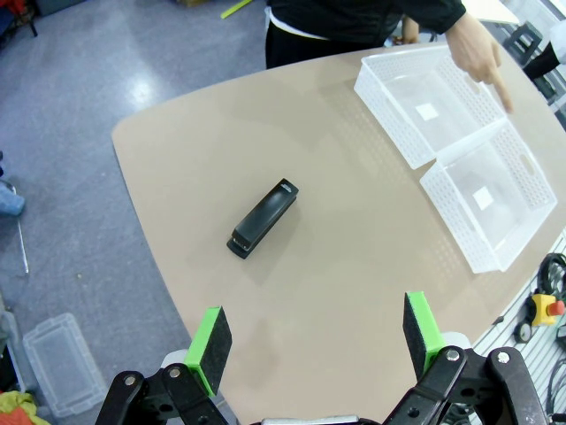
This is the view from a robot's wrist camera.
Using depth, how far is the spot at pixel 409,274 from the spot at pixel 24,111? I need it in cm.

211.3 centimetres

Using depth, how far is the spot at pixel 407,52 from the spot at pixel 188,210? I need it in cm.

50.2 centimetres

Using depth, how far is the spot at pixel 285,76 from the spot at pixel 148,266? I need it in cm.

102.1 centimetres

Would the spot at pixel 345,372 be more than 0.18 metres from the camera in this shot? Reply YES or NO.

YES

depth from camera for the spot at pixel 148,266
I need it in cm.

125.8 centimetres

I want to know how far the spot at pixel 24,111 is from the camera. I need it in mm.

1394 millimetres

